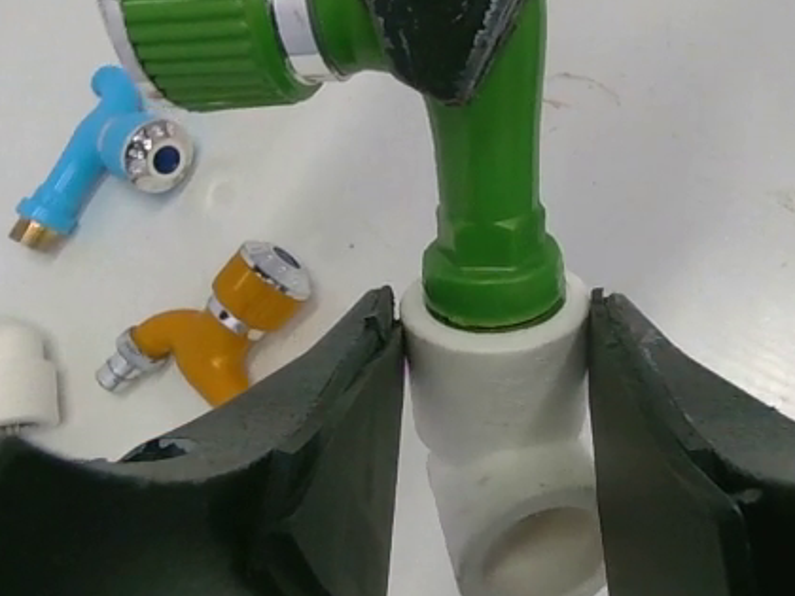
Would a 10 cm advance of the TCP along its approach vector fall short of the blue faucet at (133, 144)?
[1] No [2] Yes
2
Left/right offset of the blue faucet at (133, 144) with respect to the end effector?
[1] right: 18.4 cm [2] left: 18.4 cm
2
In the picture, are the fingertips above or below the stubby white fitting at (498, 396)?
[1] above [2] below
1
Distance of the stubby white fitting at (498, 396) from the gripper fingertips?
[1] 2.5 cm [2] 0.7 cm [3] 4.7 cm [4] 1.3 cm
1
